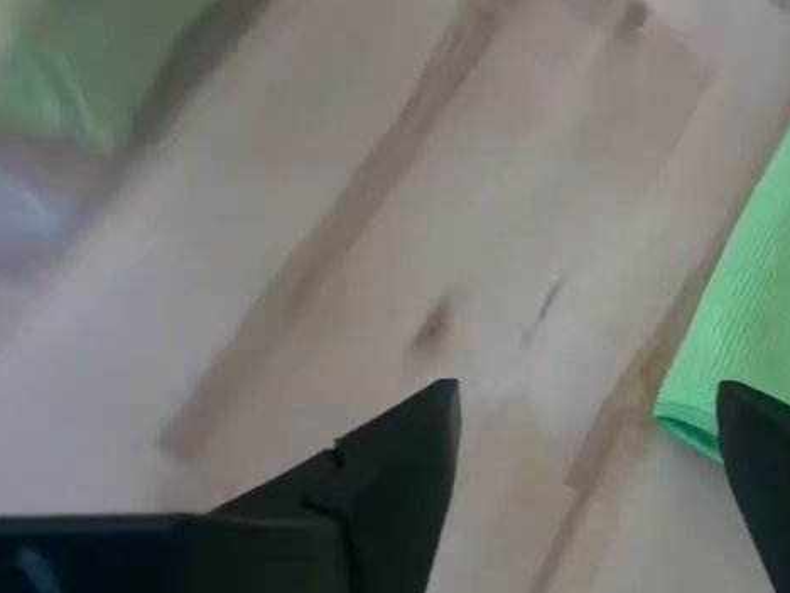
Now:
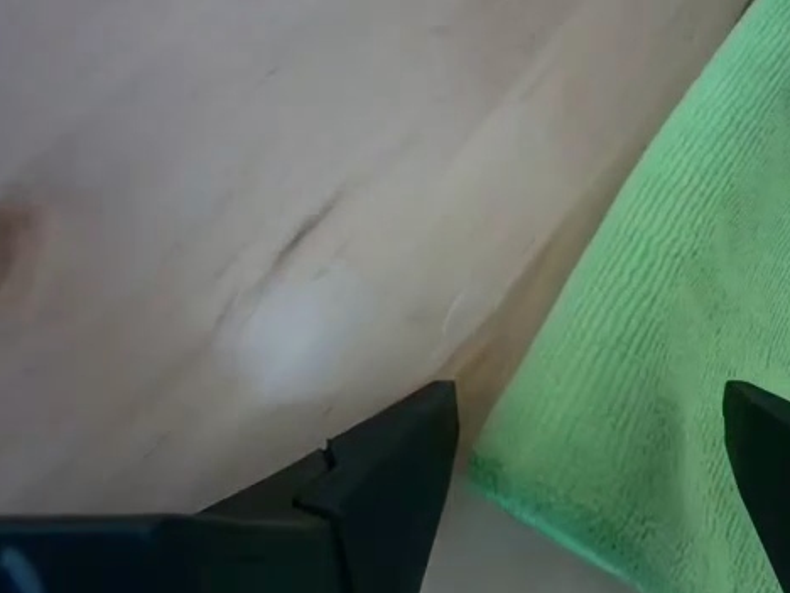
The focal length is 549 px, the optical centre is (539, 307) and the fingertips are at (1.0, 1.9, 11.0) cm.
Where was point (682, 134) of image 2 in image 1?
[764, 196]
